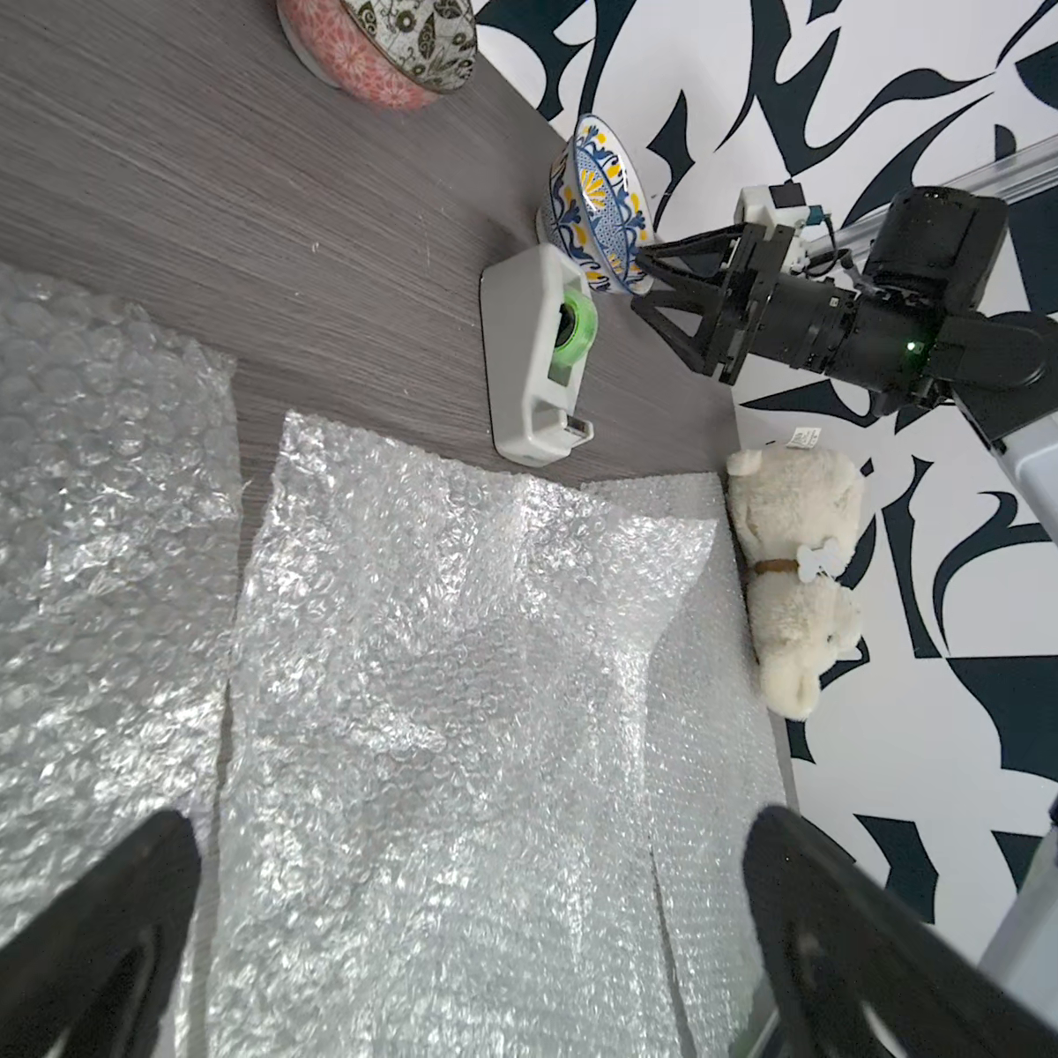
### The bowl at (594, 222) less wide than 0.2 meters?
yes

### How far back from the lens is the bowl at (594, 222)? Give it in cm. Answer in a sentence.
The camera is separated from the bowl at (594, 222) by 40.3 centimeters.

